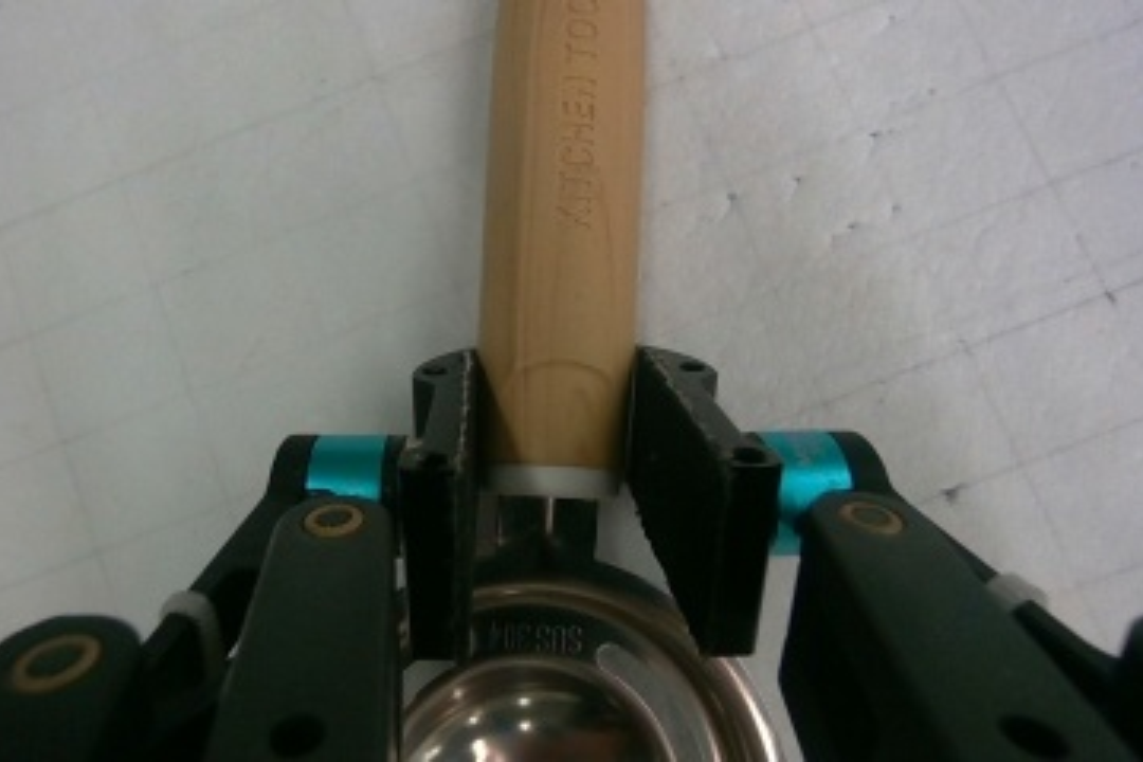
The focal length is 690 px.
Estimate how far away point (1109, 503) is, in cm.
10.3
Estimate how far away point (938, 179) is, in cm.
10.9
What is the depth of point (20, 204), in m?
0.12
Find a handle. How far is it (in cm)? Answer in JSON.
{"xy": [560, 204], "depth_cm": 8.5}
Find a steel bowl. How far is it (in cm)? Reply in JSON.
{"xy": [569, 700], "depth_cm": 8.1}
